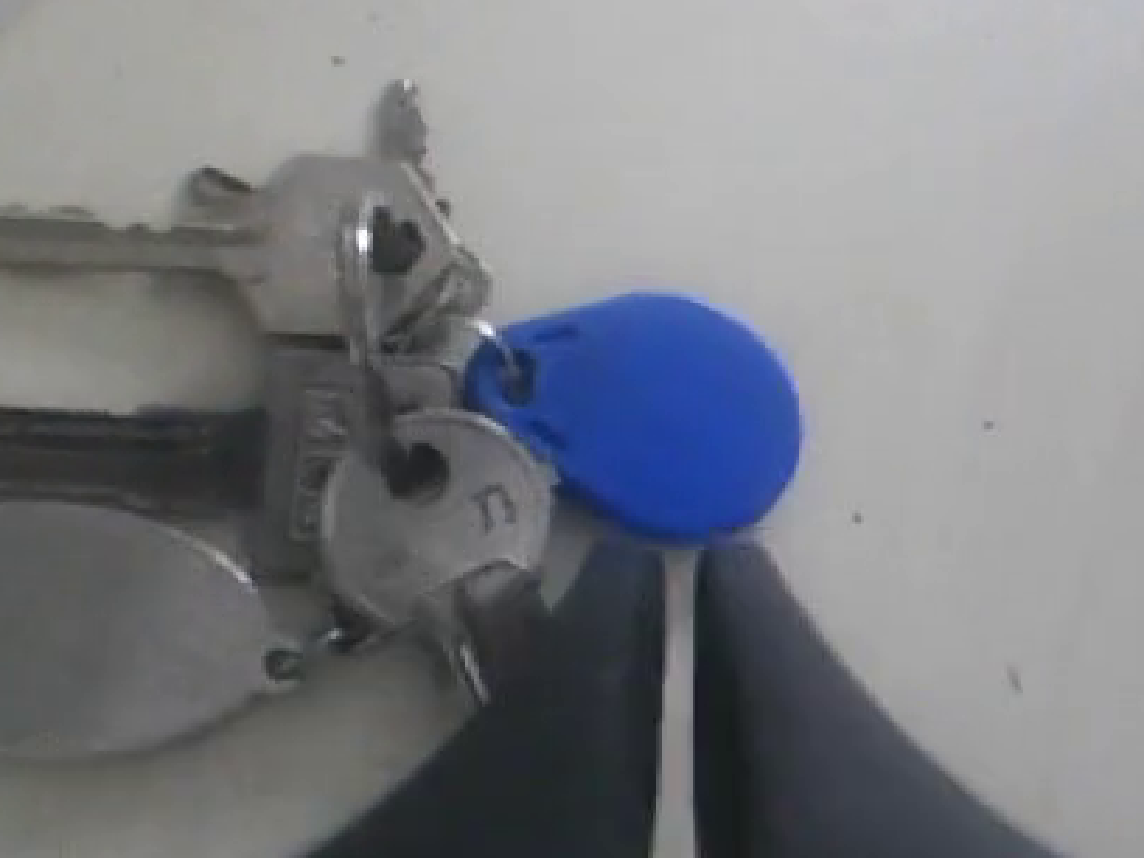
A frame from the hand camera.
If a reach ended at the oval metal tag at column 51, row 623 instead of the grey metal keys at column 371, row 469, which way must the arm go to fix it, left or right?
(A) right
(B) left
(A)
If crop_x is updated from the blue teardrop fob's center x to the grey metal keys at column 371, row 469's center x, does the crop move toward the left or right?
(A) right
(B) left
(B)
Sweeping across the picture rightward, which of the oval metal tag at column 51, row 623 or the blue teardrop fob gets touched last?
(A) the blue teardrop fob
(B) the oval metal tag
(A)
